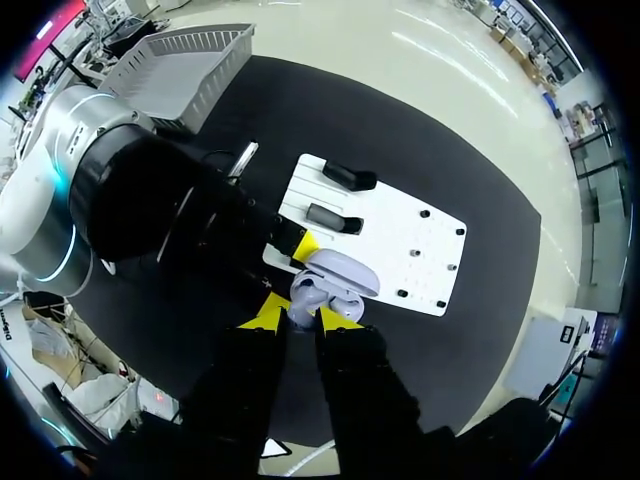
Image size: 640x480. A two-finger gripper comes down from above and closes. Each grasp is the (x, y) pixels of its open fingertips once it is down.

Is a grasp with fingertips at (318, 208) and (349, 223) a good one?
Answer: No

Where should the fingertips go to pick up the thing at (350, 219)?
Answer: [[326, 237], [337, 206]]

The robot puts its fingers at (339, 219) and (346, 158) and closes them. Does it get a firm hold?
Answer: No

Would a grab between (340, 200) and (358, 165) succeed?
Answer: Yes

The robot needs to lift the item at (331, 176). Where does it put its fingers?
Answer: [[340, 197], [349, 166]]

